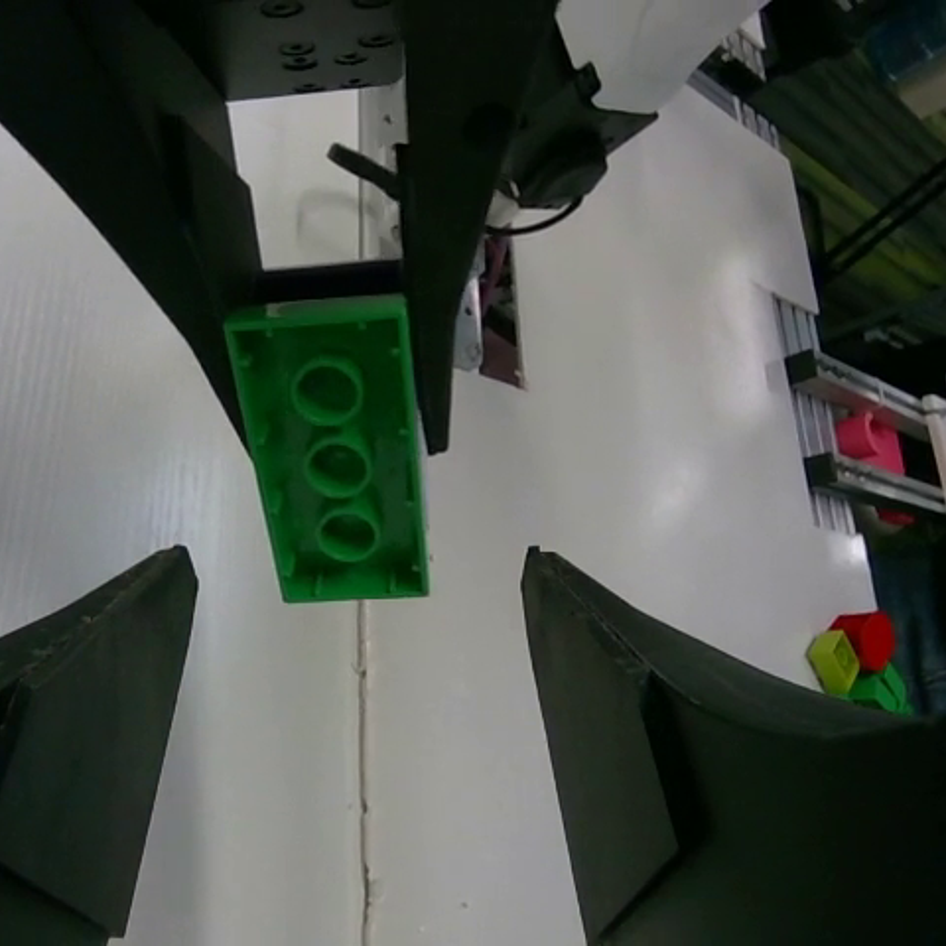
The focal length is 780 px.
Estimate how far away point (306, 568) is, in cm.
17.1
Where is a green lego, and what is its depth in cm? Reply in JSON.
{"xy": [324, 369], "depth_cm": 14.5}
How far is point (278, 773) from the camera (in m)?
0.353
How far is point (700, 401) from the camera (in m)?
0.646
